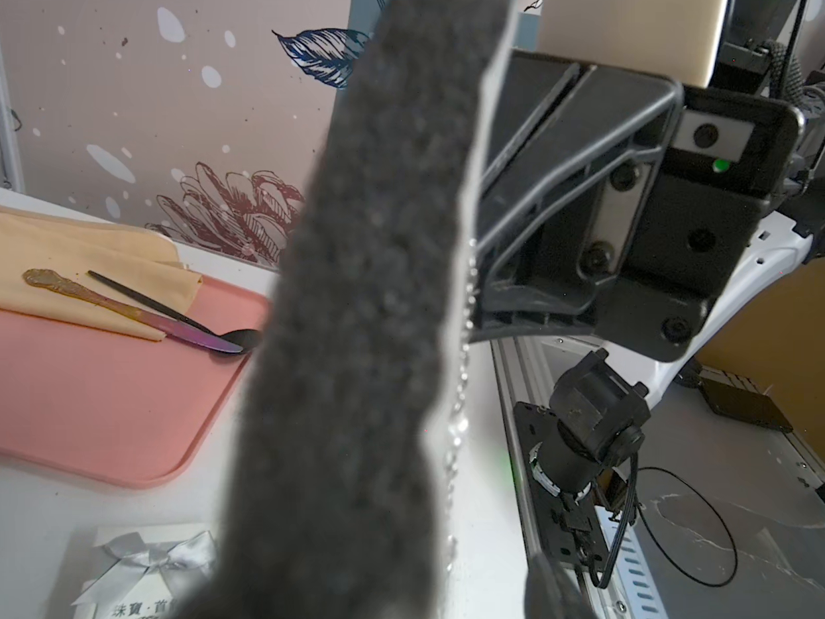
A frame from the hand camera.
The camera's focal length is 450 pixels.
(1) Do you know how far the fingertips are from the pink tray located at (99, 405)? Report lengths in inches.
Solution: 16.2
